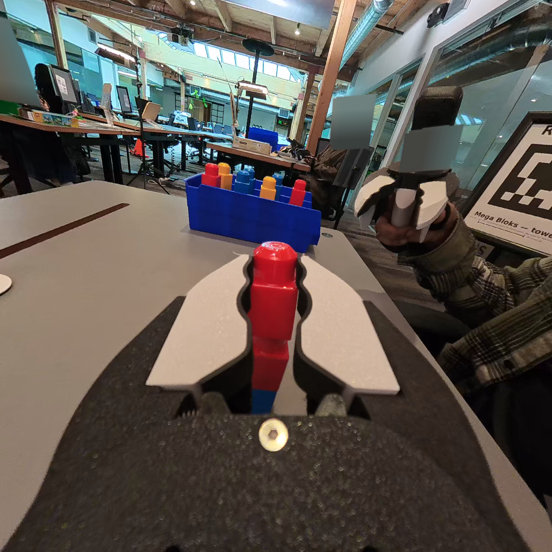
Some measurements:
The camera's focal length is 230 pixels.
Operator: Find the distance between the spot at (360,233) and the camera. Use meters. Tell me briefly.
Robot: Roughly 3.56 m.
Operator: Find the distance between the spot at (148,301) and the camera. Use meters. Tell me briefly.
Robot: Roughly 0.29 m.
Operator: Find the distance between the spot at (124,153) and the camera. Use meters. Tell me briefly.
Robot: Roughly 4.54 m.
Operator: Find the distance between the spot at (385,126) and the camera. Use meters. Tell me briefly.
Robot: Roughly 4.44 m.
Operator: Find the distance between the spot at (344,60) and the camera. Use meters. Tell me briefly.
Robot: Roughly 4.43 m.
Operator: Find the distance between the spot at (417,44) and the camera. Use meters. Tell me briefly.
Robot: Roughly 3.36 m.
